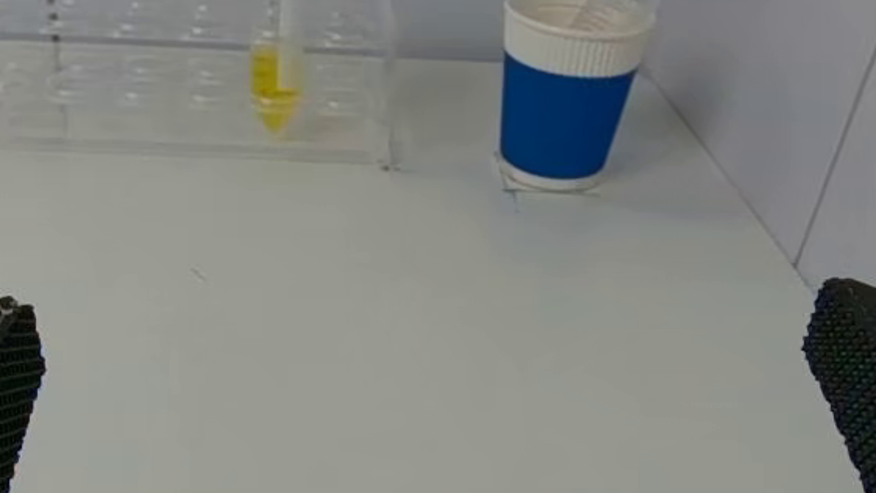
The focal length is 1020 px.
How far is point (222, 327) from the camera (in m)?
0.43
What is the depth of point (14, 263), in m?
0.46
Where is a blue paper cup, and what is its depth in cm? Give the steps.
Position in the image: (570, 66)
Edge pixels: (505, 85), (628, 91)
Size in the image = √((628 - 505)² + (91 - 85)²) = 123 px
Physical size ≈ 6.2 cm
Distance from the camera = focal length · physical size / size in the image = 1020 · 6.2 / 123 = 51.4 cm
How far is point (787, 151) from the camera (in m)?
0.52
